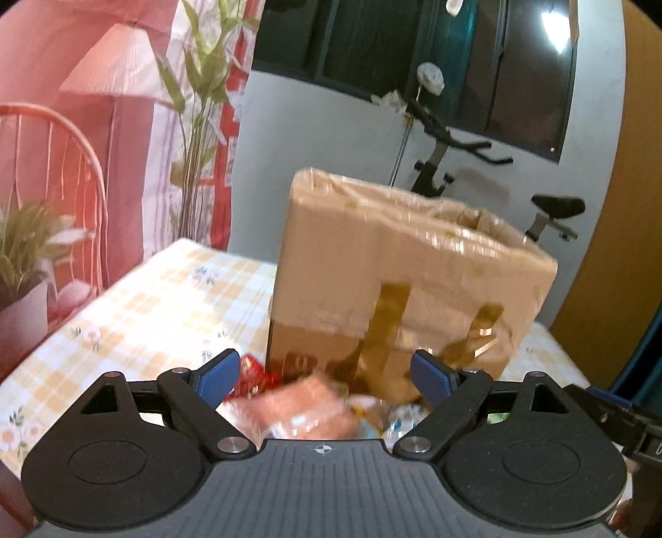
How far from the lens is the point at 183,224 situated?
696 millimetres

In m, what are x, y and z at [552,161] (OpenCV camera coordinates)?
(1.102, -0.575, 1.106)

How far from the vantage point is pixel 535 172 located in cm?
117.3

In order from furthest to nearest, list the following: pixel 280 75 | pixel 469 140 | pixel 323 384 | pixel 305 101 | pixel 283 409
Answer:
1. pixel 469 140
2. pixel 305 101
3. pixel 280 75
4. pixel 323 384
5. pixel 283 409

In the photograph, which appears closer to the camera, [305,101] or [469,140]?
[305,101]

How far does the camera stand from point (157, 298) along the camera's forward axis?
44.0 centimetres

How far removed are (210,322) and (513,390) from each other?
1.344 ft

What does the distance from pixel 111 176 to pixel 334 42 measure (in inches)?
56.15

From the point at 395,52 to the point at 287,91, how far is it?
94.0 cm

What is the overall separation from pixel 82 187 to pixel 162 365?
298mm

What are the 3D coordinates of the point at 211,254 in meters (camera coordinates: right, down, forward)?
(-0.235, -0.055, 0.620)

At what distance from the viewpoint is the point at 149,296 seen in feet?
1.436

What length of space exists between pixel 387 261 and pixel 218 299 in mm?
312

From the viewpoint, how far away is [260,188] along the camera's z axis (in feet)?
4.095

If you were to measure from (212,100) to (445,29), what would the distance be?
1.848m

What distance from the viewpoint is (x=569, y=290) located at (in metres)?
0.717

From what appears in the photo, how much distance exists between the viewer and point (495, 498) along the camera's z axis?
3.9 cm

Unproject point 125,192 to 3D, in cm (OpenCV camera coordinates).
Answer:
(-35.6, -15.8, 45.6)

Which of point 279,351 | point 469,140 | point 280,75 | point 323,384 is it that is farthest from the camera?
point 469,140

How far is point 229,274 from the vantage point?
55.8cm

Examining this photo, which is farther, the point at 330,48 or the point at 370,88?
the point at 370,88

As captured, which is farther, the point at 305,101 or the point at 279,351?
the point at 305,101

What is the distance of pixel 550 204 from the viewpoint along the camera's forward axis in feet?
3.079
